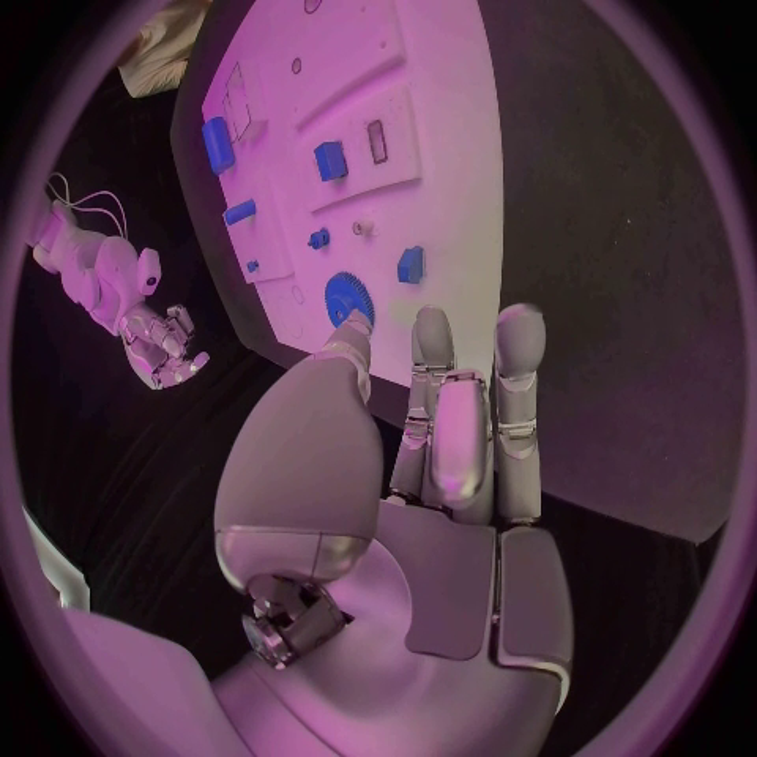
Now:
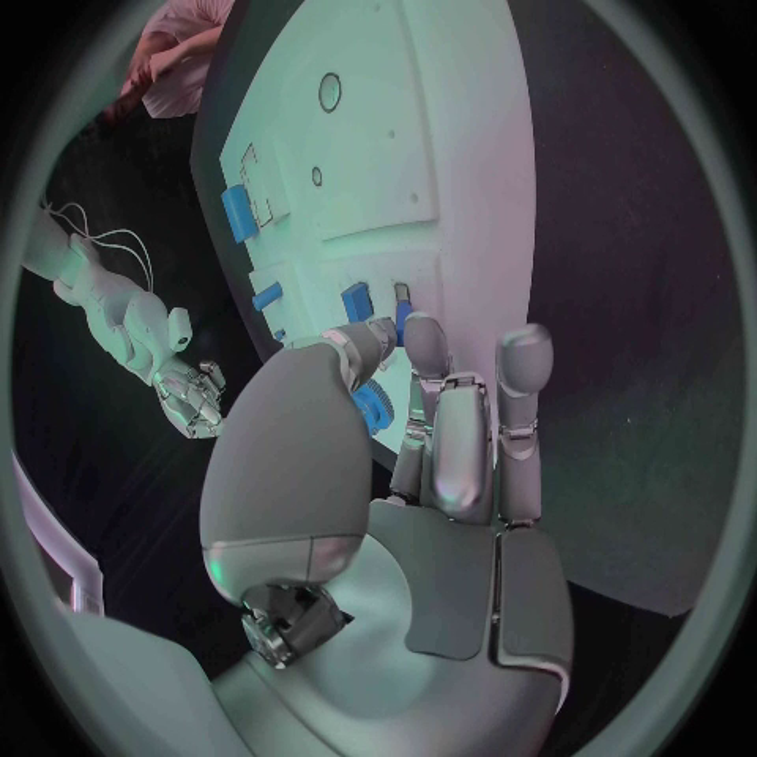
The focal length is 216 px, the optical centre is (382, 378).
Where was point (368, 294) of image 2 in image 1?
[342, 153]
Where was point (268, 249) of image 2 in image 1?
[244, 171]
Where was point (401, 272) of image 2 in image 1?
[374, 113]
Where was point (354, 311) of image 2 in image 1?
[327, 164]
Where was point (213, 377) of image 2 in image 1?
[180, 320]
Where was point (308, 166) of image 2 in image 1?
[289, 60]
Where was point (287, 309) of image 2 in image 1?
[261, 232]
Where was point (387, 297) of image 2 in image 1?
[361, 146]
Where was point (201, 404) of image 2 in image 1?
[164, 338]
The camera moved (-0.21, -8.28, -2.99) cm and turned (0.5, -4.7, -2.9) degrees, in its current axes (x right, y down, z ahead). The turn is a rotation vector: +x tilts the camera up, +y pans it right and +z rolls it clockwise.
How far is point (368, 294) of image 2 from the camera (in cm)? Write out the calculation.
Same point in image 1: (342, 153)
Lens distortion: too large to triangulate
Depth ≈ 15.8 cm
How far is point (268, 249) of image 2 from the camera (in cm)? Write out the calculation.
Same point in image 1: (244, 171)
Lens distortion: too large to triangulate
Depth ≈ 24.3 cm
